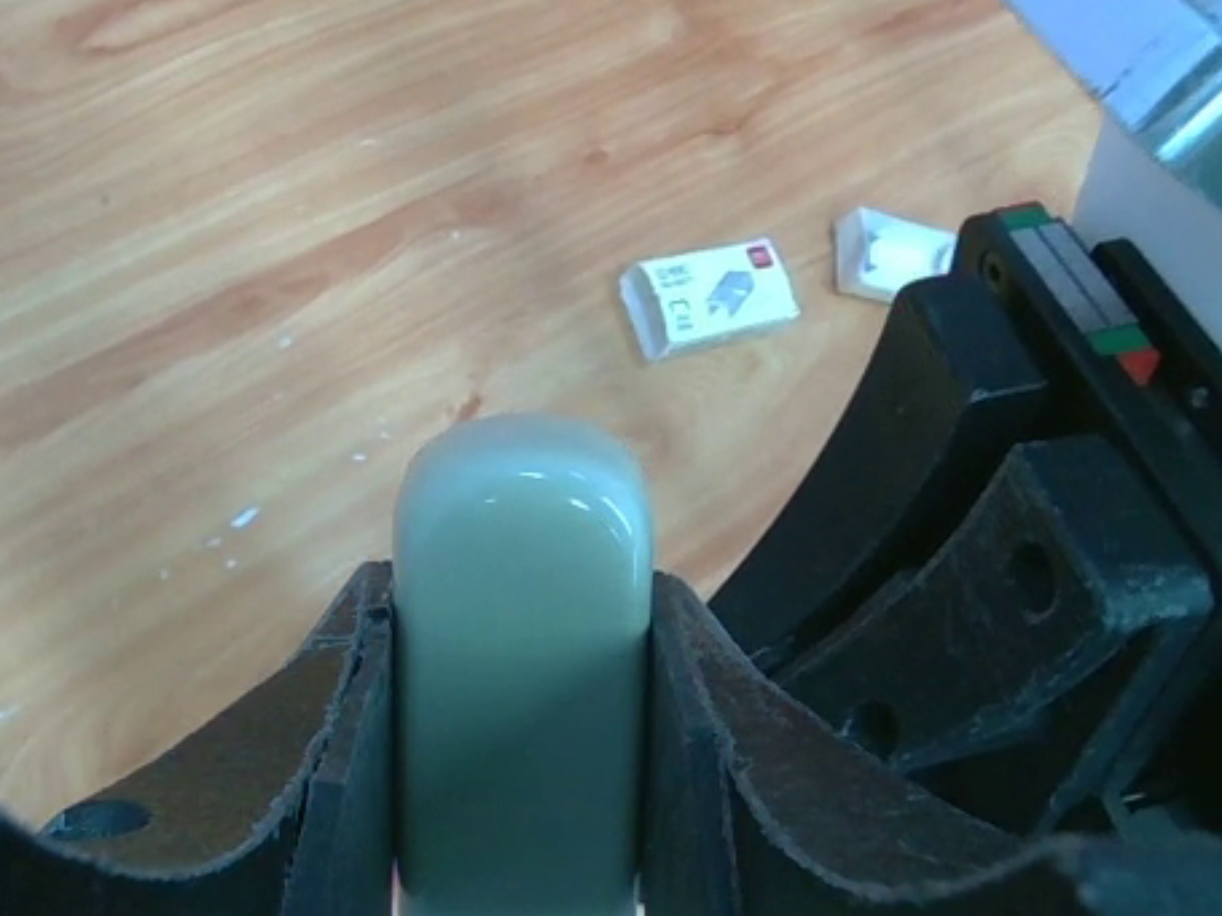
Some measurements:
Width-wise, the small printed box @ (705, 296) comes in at 33 millimeters.
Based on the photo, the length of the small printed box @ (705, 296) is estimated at 58 millimeters.
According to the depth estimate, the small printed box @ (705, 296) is 385 millimeters from the camera.
